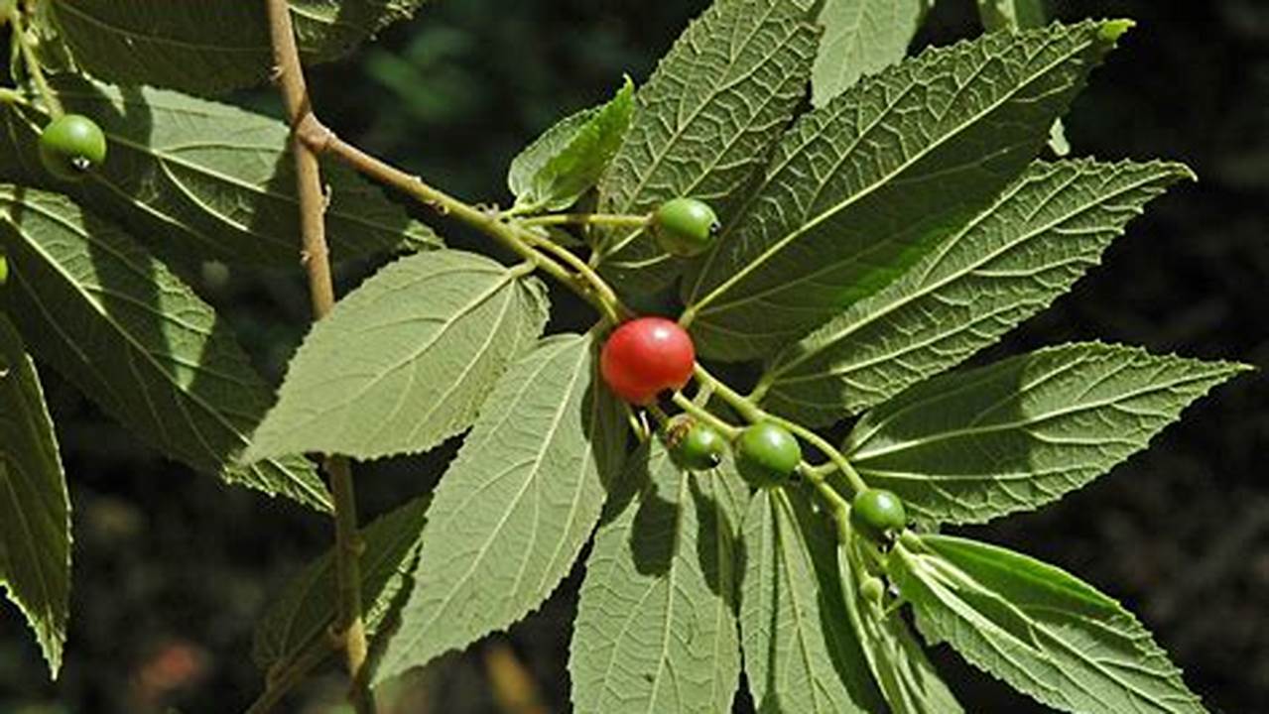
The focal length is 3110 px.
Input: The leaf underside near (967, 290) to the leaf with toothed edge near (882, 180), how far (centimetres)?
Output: 2
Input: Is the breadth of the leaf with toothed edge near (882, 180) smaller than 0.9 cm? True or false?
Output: false
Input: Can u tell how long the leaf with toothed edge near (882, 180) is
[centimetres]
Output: 7
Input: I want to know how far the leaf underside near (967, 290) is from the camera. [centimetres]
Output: 41
